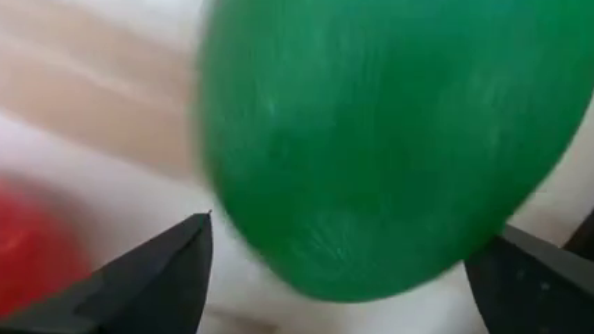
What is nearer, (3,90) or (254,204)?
(254,204)

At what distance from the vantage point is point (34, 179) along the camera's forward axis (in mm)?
135

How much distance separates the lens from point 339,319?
0.156 metres

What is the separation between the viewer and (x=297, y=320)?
156 mm

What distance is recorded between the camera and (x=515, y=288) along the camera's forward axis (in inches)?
3.37

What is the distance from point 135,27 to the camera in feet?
0.379

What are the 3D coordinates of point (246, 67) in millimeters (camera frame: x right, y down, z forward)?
(-9, -18, 79)

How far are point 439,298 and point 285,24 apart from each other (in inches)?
4.50

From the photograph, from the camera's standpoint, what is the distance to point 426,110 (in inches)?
3.02

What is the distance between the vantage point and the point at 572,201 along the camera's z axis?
0.135m

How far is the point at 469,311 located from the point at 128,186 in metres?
0.119

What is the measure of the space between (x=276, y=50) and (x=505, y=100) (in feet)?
0.131

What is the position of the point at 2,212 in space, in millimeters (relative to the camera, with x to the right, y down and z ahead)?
(-81, 13, 123)

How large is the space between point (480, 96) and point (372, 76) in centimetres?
1.9

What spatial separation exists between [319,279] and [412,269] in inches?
0.74

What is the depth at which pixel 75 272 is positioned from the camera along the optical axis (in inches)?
5.23

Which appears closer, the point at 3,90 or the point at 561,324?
the point at 561,324

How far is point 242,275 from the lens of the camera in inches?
5.86

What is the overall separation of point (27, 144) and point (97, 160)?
21mm

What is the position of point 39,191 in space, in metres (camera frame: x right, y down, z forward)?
(-0.078, 0.008, 0.137)
